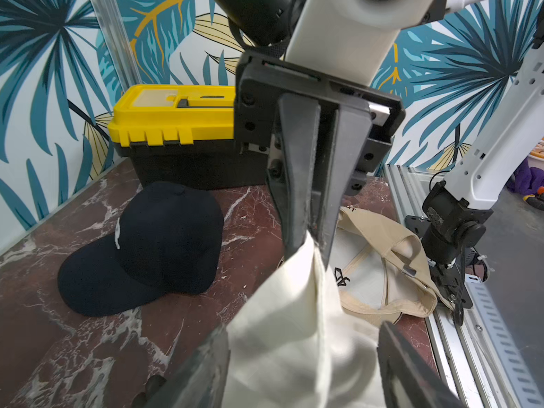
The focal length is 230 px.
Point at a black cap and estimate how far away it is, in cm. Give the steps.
Pixel: (158, 257)
Edges: (61, 266), (222, 227)
Apparent span = √((222 - 61)² + (266 - 227)²) = 166 px
Real span ≈ 24.7 cm
Depth = focal length · real span / apparent span = 230 · 24.7 / 166 = 34.2 cm
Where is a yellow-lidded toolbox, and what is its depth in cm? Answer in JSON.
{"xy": [172, 124], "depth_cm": 43.6}
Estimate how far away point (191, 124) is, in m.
0.444
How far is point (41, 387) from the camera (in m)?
0.271
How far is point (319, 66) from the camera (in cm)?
12.9
